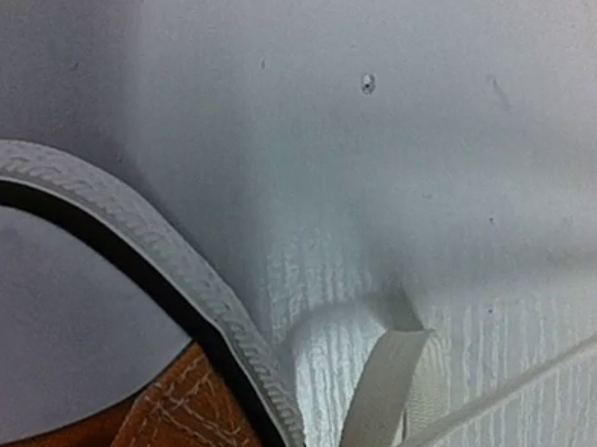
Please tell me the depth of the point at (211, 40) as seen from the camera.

approx. 4.6 in

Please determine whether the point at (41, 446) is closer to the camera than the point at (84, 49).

yes

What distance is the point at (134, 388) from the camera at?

approx. 3.1 in

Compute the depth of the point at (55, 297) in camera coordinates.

approx. 3.1 in

